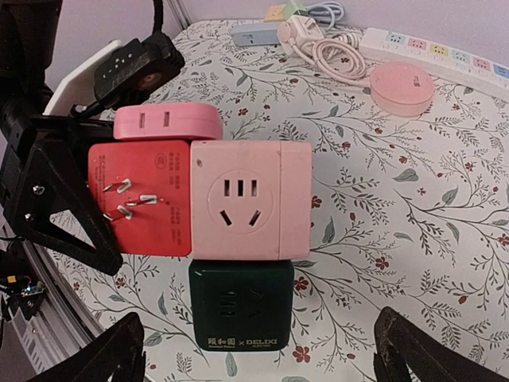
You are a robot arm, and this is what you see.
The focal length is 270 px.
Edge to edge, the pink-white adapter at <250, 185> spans 5.6 cm.
